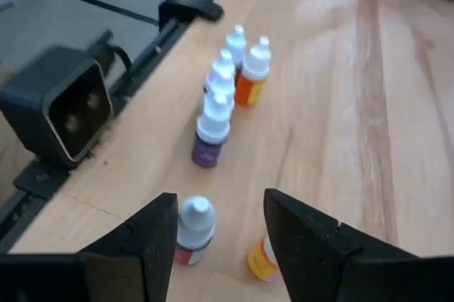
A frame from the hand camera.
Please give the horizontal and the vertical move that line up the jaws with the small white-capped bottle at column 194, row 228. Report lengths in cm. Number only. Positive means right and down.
[-1.1, 0.9]
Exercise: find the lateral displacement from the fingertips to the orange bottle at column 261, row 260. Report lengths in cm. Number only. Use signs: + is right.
1.9
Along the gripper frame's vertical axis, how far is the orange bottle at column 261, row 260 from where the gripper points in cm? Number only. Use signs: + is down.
3.3
